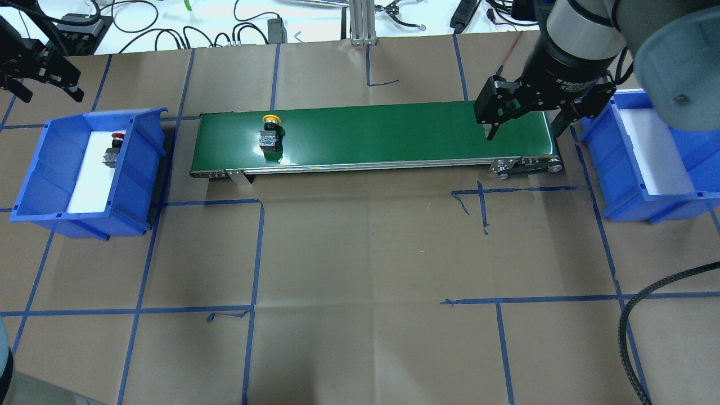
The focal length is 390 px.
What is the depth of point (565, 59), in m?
0.399
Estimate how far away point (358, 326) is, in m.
0.771
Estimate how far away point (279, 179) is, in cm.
91.2
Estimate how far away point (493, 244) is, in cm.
82.8
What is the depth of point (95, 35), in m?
1.231
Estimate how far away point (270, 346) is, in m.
0.766
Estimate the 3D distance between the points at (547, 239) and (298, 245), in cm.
52.4
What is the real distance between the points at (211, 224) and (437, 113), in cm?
56.4
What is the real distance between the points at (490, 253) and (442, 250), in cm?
9.8
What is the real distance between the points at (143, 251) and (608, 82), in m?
0.902
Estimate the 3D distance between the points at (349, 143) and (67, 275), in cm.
67.3
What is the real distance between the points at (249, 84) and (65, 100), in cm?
49.7
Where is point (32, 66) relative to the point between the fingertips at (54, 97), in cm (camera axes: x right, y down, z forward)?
3.1, -2.4, -8.2
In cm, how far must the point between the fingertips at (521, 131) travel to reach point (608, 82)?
11.9
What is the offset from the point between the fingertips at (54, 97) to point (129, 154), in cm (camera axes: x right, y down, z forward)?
4.4, 8.1, 14.2
